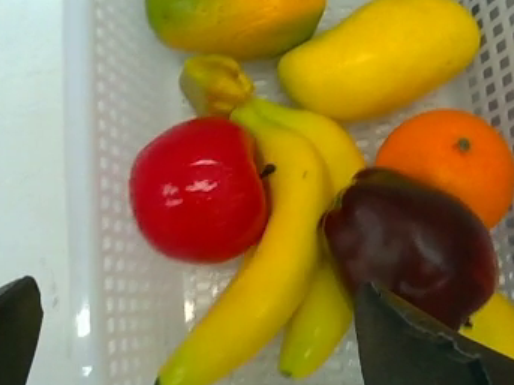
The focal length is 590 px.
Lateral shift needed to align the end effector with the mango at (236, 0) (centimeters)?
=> Right 1.3 cm
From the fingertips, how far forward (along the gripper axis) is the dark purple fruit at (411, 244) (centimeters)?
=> 7.5 cm
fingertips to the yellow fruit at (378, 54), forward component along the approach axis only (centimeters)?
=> 21.1 cm
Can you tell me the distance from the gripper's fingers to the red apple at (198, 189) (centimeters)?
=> 15.5 cm
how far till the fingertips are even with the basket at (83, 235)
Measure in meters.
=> 0.096 m
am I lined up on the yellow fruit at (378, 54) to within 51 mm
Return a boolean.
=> False
